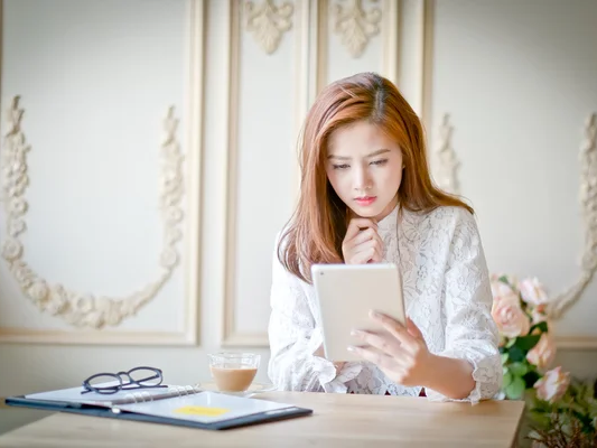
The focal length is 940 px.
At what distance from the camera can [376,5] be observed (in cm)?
380

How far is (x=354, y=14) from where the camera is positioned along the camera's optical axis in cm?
379

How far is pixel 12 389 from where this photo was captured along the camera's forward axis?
3.77m

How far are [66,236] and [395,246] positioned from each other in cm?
192

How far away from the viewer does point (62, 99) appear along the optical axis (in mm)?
3823

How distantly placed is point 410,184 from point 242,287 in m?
1.62

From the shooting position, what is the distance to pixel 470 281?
211cm

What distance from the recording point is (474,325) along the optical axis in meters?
2.03

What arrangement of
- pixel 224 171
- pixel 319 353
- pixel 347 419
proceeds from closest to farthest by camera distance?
pixel 347 419 < pixel 319 353 < pixel 224 171

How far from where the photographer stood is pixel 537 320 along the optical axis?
3404 millimetres

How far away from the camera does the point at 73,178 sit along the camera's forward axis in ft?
12.5

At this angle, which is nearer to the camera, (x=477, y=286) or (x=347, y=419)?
(x=347, y=419)

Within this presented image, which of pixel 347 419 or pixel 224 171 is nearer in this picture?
pixel 347 419

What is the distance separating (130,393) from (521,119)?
2487 millimetres

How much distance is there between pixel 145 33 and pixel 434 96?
3.94ft

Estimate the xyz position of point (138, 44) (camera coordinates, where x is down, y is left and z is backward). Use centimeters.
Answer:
(-73, 65, -382)

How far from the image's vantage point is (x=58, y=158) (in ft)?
12.5

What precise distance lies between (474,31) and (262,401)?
2458mm

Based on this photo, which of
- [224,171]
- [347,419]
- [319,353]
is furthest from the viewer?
[224,171]

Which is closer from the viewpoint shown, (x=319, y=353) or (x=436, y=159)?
(x=319, y=353)

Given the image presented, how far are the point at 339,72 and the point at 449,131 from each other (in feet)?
1.65

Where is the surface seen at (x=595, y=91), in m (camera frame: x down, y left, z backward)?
(-0.54, -1.20, -3.80)

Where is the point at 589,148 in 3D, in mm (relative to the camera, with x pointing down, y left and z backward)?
(-304, -1171, -3774)
